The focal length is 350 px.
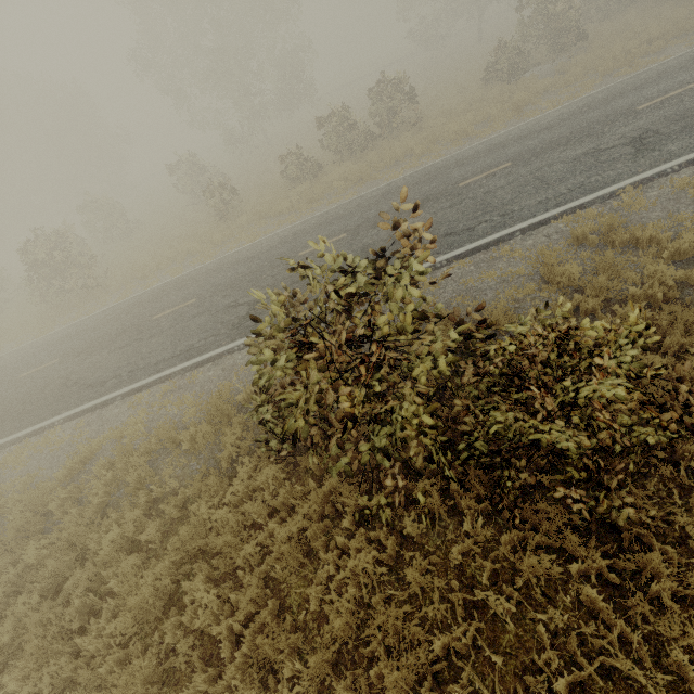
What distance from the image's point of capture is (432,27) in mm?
32438

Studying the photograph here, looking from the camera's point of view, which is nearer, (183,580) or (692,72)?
(183,580)

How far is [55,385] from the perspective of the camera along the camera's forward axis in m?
11.6

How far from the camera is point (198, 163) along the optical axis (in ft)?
80.3

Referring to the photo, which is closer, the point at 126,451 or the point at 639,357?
the point at 639,357

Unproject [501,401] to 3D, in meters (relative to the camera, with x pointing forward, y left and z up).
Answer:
(3.90, -1.74, -0.62)

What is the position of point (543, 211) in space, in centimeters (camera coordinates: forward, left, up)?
(885, -502, 344)

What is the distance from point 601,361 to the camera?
3.17 metres

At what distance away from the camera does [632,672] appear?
3.23 meters

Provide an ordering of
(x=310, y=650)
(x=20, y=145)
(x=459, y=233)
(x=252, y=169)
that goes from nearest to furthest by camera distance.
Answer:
(x=310, y=650), (x=459, y=233), (x=252, y=169), (x=20, y=145)

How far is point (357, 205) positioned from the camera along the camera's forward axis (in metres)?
13.7

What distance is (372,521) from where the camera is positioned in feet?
17.1

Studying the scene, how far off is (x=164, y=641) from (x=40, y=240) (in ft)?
70.1

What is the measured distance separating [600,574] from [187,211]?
29.1 m

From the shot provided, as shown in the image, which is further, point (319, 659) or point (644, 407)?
point (319, 659)

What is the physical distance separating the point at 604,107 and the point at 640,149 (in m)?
4.07

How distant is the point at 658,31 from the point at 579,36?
12.7 ft

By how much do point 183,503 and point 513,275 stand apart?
8.31 metres

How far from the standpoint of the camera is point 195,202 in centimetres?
2658

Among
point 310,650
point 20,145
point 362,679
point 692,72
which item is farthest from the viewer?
point 20,145
